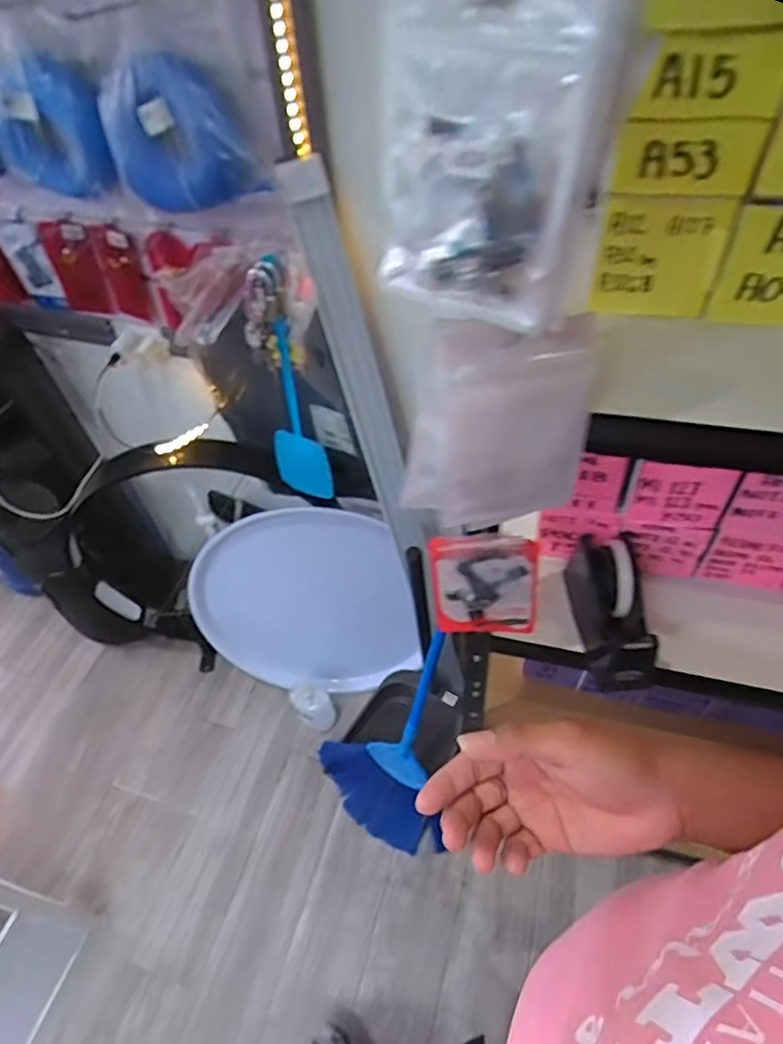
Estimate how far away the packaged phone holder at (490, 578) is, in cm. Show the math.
Endpoints: (432, 584), (537, 584)
Physical span ≈ 10.7 cm
Span in the image = 537 - 432 = 105 px
Focal length ≈ 620 px
Distance = focal length · physical span / span in the image = 620 · 10.7 / 105 = 63.2 cm
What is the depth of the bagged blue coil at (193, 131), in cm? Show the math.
Endpoints: (142, 52), (205, 209)
Physical span ≈ 20.7 cm
Span in the image = √((205 - 142)² + (209 - 52)²) = 169 px
Distance = focal length · physical span / span in the image = 620 · 20.7 / 169 = 75.9 cm
